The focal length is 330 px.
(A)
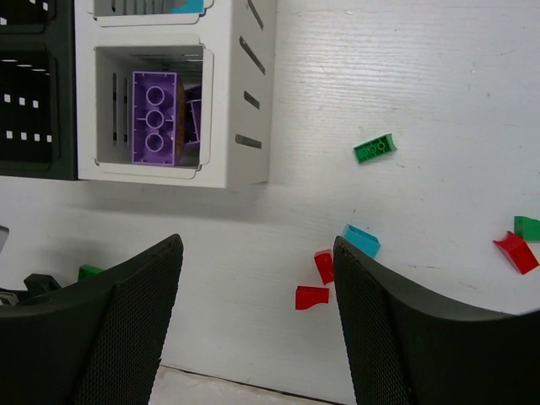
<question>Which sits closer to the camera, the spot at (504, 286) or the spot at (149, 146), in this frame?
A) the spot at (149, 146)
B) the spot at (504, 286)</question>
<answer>A)</answer>
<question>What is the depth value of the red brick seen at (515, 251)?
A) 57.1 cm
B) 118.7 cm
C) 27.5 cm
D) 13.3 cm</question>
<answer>C)</answer>
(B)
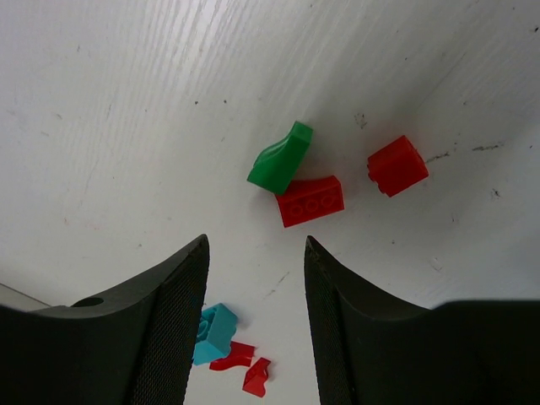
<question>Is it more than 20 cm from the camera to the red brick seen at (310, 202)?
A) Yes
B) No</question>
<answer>B)</answer>
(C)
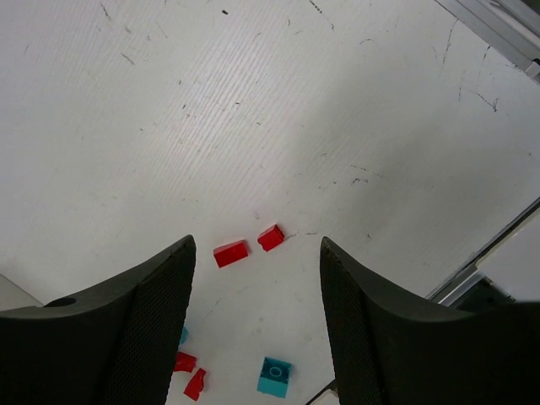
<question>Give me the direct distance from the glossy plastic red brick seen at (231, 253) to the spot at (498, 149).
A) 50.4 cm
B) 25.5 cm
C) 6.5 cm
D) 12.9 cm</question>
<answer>B)</answer>
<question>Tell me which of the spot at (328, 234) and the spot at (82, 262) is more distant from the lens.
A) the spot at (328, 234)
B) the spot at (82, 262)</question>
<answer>B)</answer>
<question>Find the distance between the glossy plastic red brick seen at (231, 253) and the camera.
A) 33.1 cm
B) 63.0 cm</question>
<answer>A)</answer>
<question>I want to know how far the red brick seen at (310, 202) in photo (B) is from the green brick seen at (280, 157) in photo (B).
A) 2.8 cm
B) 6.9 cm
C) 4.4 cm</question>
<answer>A)</answer>
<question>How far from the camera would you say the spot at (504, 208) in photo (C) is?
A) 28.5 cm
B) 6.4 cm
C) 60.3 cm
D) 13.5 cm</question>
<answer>A)</answer>
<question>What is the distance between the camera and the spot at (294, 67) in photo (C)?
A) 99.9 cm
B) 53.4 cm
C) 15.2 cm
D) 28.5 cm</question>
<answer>D)</answer>
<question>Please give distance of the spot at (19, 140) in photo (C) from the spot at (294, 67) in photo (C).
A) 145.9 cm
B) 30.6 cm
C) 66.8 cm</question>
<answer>B)</answer>
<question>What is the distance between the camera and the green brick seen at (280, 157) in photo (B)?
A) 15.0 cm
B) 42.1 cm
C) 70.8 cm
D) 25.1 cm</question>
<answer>A)</answer>
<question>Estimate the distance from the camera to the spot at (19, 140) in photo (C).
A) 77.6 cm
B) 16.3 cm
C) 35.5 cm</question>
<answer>C)</answer>
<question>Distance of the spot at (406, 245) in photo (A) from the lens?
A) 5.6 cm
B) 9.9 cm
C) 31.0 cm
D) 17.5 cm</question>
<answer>C)</answer>
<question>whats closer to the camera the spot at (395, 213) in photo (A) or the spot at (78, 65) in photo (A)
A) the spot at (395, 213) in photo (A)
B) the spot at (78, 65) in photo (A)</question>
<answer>B)</answer>
